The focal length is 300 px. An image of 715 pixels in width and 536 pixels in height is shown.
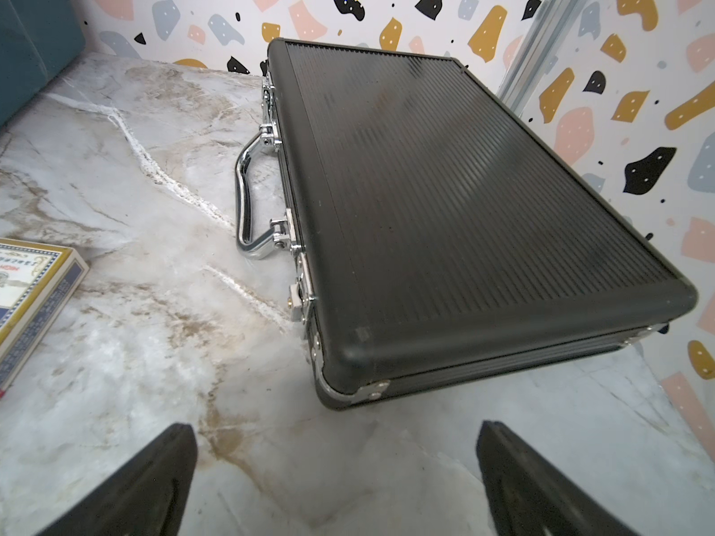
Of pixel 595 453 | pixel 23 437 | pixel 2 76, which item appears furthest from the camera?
pixel 2 76

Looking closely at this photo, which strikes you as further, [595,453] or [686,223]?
[686,223]

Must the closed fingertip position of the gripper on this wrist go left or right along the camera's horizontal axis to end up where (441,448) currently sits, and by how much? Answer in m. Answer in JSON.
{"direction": "right", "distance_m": 0.048}

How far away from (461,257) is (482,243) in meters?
0.018

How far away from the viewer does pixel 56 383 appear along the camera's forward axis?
133mm

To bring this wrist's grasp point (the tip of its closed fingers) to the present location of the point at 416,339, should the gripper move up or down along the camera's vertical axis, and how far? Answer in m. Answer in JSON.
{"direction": "up", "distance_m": 0.025}

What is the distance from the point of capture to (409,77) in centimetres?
26.8

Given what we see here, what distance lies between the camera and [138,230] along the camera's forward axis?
0.193m

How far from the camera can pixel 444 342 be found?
0.119 metres

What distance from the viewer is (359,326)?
0.112 metres

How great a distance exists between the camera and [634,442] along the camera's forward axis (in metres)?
0.184

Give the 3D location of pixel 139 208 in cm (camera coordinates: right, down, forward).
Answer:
(-15.5, -3.9, 20.3)

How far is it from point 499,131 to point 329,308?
7.99 inches

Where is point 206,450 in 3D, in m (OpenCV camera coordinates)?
(-0.069, 0.078, 0.133)

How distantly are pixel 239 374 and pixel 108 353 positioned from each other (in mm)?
66

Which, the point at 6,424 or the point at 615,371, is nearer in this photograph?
the point at 6,424

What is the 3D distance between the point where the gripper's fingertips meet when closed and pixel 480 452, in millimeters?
45

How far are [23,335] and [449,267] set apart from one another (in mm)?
202

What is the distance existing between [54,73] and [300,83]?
0.810ft

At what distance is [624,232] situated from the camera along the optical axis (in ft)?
0.616

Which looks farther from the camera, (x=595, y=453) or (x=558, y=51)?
(x=558, y=51)

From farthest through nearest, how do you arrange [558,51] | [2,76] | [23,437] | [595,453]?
1. [558,51]
2. [2,76]
3. [595,453]
4. [23,437]

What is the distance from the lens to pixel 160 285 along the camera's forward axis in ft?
0.570

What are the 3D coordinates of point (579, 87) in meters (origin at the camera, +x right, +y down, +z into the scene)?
(0.244, -0.187, 0.347)

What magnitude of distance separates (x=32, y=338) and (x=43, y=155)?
0.514 feet

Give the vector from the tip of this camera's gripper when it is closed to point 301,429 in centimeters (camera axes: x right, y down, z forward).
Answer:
(-2.2, 2.4, 5.2)

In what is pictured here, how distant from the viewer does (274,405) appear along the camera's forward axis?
0.151 meters
